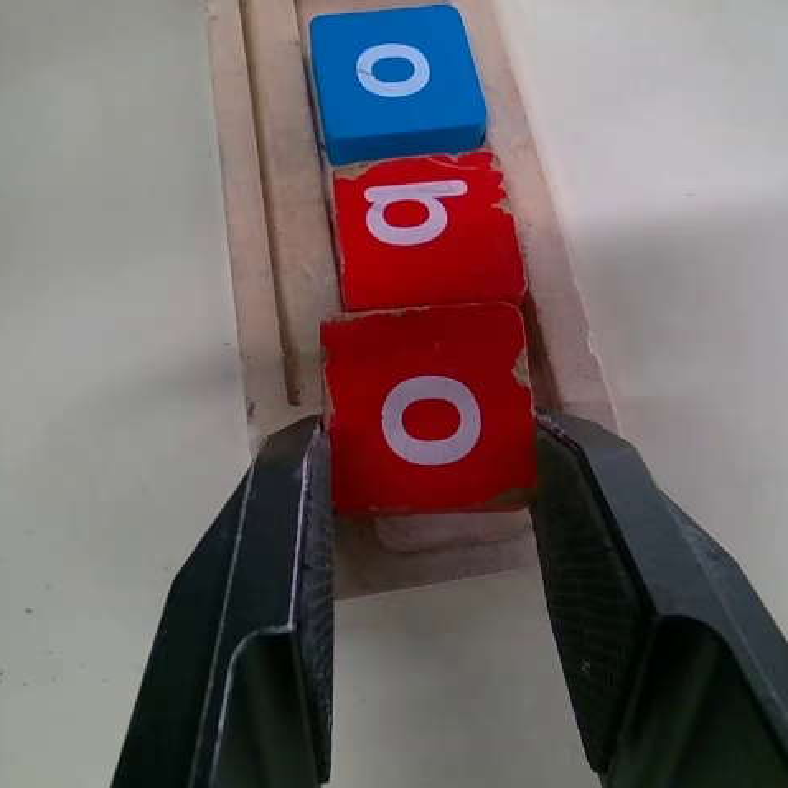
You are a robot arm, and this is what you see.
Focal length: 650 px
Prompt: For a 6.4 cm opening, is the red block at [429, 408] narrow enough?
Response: yes

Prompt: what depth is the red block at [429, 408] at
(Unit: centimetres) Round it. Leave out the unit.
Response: 10

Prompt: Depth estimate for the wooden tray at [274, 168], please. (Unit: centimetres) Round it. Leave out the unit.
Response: 13

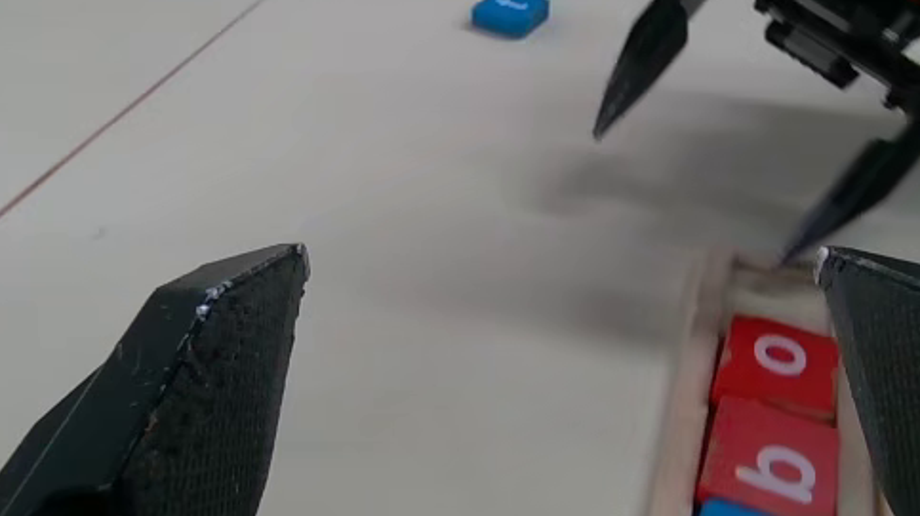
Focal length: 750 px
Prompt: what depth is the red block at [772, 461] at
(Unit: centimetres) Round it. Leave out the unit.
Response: 19

